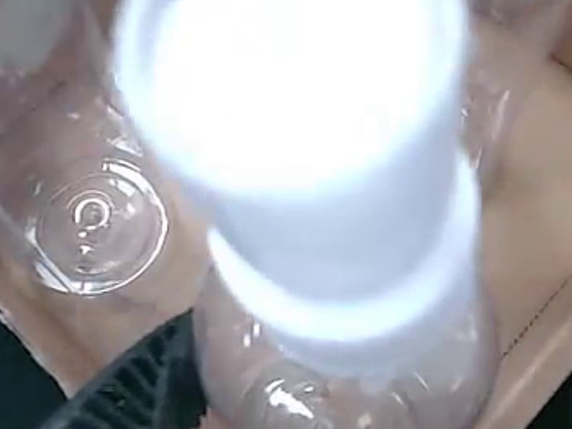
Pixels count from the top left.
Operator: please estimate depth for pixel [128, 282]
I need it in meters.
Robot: 0.191 m.
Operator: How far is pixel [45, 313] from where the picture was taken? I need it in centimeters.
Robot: 18.2 cm.
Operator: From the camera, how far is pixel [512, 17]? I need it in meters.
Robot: 0.129 m.
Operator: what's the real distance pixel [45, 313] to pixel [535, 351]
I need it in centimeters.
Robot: 11.4 cm.
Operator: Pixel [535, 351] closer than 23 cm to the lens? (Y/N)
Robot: Y.
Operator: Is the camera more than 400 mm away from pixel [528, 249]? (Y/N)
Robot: N.
